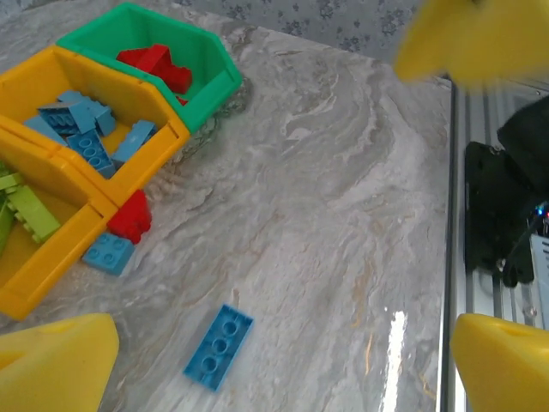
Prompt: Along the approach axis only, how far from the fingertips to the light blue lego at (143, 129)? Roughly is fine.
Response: around 12 in

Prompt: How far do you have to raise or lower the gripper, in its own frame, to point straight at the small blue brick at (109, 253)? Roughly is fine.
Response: 4 in down

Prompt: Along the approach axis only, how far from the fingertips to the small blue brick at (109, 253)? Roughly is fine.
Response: around 7 in

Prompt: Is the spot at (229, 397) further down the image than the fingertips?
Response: yes

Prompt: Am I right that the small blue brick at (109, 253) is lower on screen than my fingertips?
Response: no

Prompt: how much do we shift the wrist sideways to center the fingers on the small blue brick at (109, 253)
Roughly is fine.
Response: 6 in to the left

